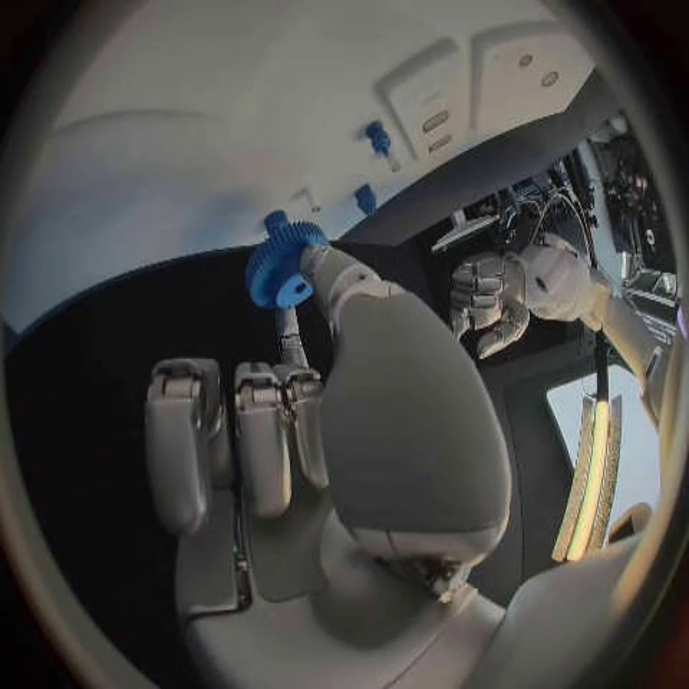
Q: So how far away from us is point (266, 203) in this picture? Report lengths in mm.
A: 134 millimeters
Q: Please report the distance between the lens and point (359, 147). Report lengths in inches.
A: 4.7 inches
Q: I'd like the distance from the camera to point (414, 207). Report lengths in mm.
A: 308 millimeters
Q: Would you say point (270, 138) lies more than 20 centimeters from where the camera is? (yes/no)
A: no
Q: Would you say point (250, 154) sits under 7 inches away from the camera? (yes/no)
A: yes
